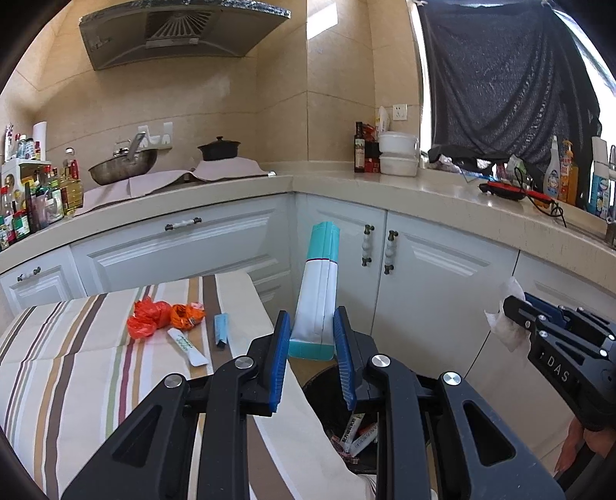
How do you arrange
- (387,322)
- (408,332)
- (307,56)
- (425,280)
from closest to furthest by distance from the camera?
(425,280)
(408,332)
(387,322)
(307,56)

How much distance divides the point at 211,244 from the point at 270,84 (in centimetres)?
90.4

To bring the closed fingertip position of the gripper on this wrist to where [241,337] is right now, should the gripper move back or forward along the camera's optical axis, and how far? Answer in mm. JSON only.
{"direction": "forward", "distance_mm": 185}

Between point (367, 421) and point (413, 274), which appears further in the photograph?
point (413, 274)

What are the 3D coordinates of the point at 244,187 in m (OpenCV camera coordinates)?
(-0.211, -0.226, 0.707)

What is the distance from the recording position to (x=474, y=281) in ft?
1.375

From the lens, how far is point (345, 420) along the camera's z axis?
0.442 metres

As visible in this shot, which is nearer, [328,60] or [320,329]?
[320,329]

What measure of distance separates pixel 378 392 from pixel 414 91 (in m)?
1.229

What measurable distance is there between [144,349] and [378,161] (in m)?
1.075

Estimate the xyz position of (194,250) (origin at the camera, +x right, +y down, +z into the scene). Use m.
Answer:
(-0.369, -0.025, 0.685)

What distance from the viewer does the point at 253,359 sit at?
3.09 inches

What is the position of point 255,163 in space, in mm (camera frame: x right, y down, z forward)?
(-227, -383, 885)

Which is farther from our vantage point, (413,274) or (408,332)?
(408,332)

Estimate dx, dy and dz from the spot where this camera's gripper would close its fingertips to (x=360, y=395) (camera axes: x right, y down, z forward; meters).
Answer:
(0.016, 0.009, -0.066)

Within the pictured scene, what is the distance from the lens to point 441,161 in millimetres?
836

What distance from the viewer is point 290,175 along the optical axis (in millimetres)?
797

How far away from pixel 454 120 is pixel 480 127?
5.41 inches

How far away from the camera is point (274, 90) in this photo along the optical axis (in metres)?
0.962

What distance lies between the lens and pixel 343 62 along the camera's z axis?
0.827 metres

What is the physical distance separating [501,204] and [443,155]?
1.745 feet

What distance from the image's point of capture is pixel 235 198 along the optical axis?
2.308 feet

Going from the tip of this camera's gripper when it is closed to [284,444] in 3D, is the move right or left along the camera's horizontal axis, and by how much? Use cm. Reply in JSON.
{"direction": "left", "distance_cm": 2.5}

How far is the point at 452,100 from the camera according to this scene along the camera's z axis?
758 millimetres

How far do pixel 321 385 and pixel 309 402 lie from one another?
4.6cm

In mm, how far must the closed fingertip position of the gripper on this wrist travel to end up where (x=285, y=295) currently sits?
879

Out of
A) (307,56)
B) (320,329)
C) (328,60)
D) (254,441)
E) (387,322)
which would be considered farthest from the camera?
(328,60)
